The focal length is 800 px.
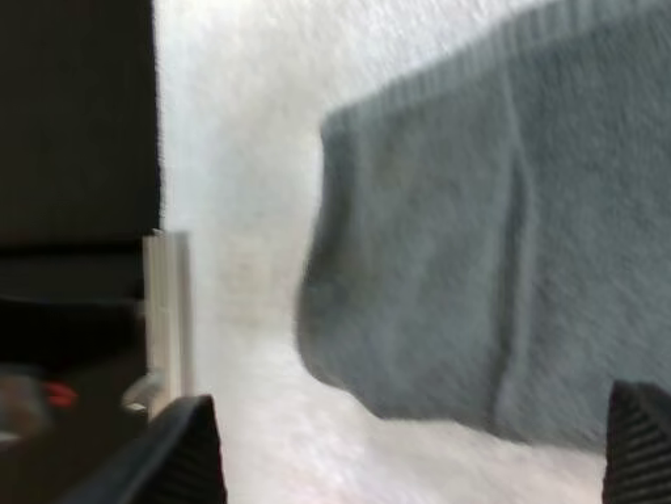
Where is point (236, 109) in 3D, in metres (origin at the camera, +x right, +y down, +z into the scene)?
(-0.064, -0.093, 0.527)

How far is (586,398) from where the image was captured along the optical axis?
0.801ft

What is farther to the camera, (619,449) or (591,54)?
(591,54)

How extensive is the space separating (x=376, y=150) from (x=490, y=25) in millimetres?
91

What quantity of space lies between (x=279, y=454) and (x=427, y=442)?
6.50 inches

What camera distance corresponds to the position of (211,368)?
0.58m

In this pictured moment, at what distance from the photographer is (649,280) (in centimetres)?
22.1

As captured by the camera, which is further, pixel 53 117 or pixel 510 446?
pixel 53 117

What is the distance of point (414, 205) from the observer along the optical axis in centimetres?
33.1

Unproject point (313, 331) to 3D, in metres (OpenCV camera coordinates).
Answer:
(-0.011, 0.042, 0.419)

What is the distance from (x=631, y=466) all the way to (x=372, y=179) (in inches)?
10.54

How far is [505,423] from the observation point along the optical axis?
280 mm

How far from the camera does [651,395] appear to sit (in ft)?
0.34

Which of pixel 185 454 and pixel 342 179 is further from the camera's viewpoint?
pixel 342 179

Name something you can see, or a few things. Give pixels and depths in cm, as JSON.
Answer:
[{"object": "towel", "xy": [574, 236], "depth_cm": 24.7}]

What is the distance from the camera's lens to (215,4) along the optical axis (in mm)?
559

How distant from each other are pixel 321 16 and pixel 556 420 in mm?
245

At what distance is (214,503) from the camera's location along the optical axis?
0.358ft
